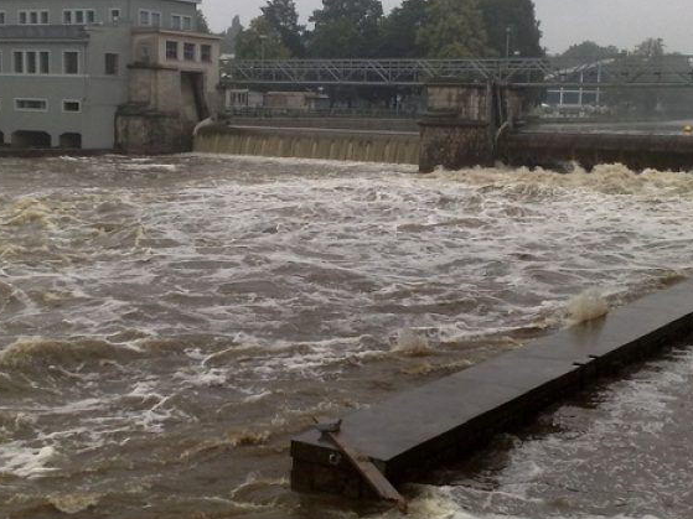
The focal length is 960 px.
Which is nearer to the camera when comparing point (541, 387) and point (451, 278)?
point (541, 387)

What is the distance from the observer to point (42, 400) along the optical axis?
965 cm

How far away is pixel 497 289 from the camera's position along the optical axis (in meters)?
15.8

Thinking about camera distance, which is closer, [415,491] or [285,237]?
[415,491]

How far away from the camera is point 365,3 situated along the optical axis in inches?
2949

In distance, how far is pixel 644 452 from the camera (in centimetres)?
730

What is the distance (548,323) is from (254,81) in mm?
40278

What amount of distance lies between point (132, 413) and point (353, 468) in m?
3.54

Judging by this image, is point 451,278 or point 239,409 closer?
point 239,409

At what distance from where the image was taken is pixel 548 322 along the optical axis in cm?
1317

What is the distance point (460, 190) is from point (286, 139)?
46.9 ft

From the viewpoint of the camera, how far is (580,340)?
972cm

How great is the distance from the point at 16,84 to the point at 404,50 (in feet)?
101

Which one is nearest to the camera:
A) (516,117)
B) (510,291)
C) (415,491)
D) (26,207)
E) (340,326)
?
(415,491)

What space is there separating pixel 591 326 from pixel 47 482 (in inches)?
228

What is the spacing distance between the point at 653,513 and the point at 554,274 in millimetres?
11180

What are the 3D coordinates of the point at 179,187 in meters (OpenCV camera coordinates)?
(-5.73, -2.46, 32.48)

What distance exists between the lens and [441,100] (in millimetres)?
39720

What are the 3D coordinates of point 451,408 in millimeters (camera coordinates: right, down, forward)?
(815, 1154, 7527)

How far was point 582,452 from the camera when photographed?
23.8 ft

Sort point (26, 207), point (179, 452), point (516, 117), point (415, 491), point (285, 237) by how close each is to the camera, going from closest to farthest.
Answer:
point (415, 491), point (179, 452), point (285, 237), point (26, 207), point (516, 117)

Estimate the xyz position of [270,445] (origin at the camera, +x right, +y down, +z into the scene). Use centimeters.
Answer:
(-65, 160, 825)

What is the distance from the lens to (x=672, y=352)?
10186 mm
